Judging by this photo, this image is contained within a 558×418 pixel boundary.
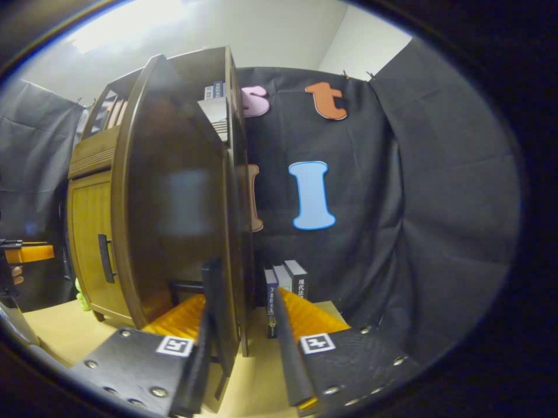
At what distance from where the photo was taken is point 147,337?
0.050m

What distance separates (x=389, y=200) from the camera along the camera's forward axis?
74.7cm

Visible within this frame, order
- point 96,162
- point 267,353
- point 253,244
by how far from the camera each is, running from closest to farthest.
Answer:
point 96,162 → point 267,353 → point 253,244

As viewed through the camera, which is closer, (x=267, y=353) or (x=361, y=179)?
(x=267, y=353)

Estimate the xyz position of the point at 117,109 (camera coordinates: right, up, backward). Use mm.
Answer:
(-724, 562, -501)

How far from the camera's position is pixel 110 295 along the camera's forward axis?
297 mm

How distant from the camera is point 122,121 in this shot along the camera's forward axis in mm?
71

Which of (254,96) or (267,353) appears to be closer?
(267,353)

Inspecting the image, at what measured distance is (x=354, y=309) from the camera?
0.707m

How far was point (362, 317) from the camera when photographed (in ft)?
2.322

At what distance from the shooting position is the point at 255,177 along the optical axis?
74.8cm

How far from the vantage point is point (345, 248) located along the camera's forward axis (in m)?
0.726

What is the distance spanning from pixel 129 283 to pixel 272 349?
1.738 ft

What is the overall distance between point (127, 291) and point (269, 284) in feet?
1.468

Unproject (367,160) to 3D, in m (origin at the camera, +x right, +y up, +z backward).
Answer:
(0.410, 0.246, -0.760)

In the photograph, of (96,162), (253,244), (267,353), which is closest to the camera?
(96,162)

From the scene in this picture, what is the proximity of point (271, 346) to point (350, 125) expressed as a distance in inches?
41.91

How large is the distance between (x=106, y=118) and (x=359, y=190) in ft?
3.864

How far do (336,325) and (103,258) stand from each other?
1.591ft

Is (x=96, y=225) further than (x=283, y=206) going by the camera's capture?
No

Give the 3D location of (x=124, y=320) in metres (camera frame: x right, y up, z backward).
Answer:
(-0.421, -0.370, -0.297)

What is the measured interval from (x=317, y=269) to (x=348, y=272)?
146mm

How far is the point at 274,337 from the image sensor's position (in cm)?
45.0
